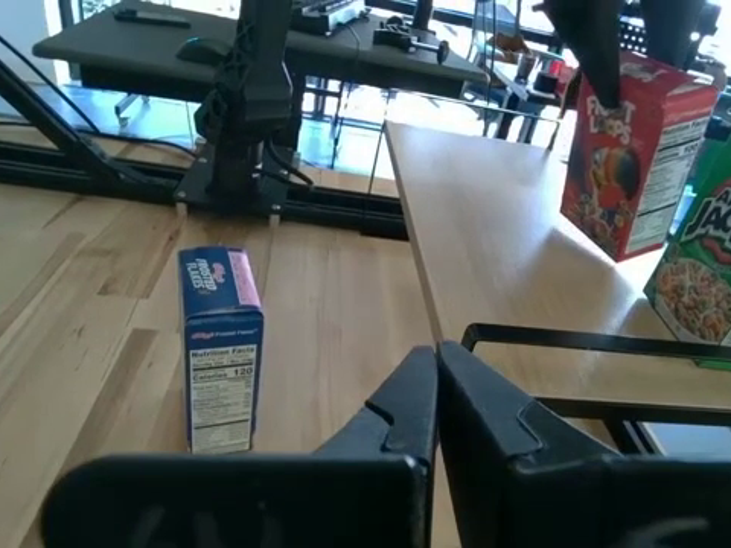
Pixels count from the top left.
<question>Quick one: the point at [609, 92] or the black rail near [657, 343], which is farther out from the camera?</question>
<answer>point at [609, 92]</answer>
<question>For this image, is the camera closer to the point at [104, 391] or not, when compared with the point at [169, 89]?</question>
<answer>Yes</answer>
<question>Report the depth value at the point at [591, 183]. Give it in centimetres. Leave out the unit.</question>
<answer>34.5</answer>
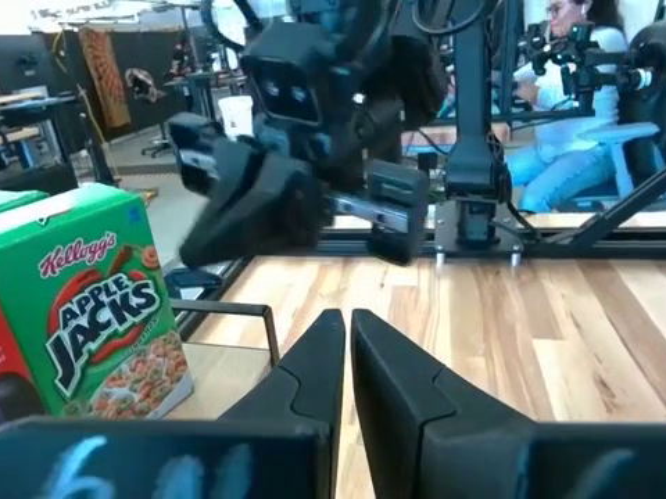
<question>Quick one: the green box near [90, 319] or the point at [305, 427], which is farther out from the camera?</question>
<answer>green box near [90, 319]</answer>
<question>For this image, is the camera closer to the point at [613, 308] or not, when compared with the point at [78, 22]?</question>
<answer>Yes</answer>
<question>Report the depth value at the point at [50, 24]. Give it in centimetres. Leave out the unit.</question>
<answer>419.7</answer>
